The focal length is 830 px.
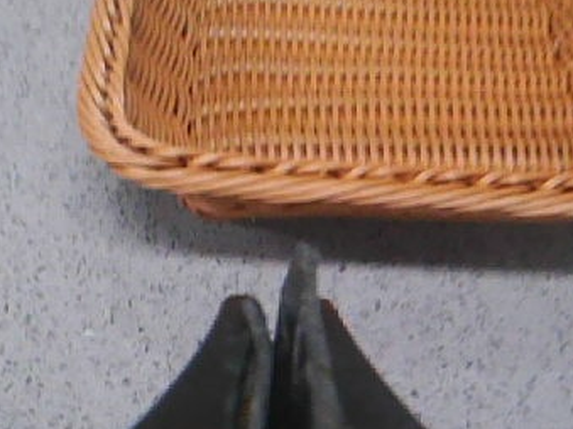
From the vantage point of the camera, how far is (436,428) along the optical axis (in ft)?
0.95

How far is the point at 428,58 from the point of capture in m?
0.37

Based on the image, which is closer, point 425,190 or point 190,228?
point 425,190

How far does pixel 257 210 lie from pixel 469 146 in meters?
0.10

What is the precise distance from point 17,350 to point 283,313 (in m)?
0.20

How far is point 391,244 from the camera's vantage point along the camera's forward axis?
0.33m

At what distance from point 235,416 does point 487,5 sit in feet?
1.14

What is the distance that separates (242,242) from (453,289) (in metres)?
0.08

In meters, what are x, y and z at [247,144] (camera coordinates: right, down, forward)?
(-0.016, -0.029, 0.336)

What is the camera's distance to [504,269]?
0.33 meters

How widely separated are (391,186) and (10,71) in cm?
19.4

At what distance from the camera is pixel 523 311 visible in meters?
0.32

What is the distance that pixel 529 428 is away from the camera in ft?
0.96

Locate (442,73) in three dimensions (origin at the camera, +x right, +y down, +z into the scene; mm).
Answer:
(70, -63, 368)

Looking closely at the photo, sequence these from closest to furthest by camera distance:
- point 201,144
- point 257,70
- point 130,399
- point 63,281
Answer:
1. point 130,399
2. point 63,281
3. point 201,144
4. point 257,70

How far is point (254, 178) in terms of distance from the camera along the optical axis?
26.1 cm

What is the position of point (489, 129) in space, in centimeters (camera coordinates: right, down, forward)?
(8.6, -3.6, 35.1)

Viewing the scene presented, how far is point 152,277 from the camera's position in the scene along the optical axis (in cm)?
31.3

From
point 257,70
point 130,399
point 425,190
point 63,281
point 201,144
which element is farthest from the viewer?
point 257,70

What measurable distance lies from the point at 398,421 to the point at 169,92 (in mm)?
257

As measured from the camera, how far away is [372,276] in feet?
1.05

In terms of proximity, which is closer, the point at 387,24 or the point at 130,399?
the point at 130,399

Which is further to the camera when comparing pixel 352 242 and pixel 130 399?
pixel 352 242
